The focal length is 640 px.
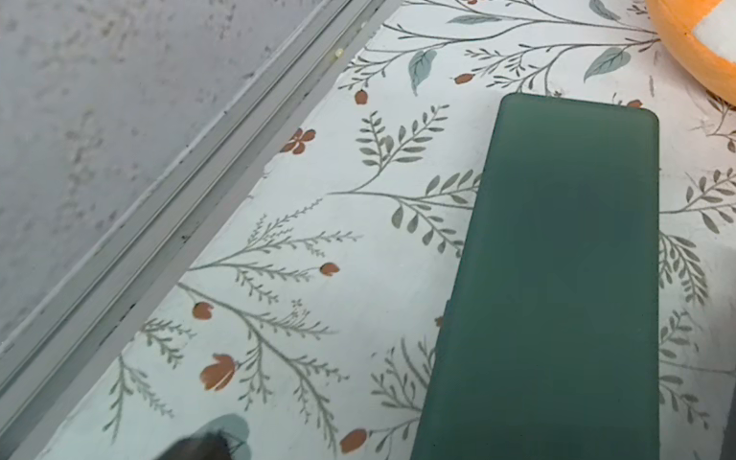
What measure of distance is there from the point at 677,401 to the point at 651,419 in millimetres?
30

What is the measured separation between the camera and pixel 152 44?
1.102ft

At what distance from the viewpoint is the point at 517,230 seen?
22.1 cm

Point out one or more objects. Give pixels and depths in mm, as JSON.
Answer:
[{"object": "dark green case", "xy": [539, 332], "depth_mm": 199}]

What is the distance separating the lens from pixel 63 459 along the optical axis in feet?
0.757

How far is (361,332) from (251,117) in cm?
16.8

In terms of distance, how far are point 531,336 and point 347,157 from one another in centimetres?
11.9

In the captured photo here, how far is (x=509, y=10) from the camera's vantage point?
0.331 metres

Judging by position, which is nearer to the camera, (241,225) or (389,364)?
(389,364)

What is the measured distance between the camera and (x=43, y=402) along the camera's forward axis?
10.73 inches

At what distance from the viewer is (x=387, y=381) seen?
22.4cm

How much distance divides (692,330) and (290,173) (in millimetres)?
167

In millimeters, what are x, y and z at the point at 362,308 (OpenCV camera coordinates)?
(1, 24, 242)

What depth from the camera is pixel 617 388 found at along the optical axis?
0.607ft

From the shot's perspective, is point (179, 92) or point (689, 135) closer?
point (689, 135)

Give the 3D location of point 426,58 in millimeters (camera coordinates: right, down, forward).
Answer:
(29, -79, 315)

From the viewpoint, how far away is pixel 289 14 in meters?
0.410
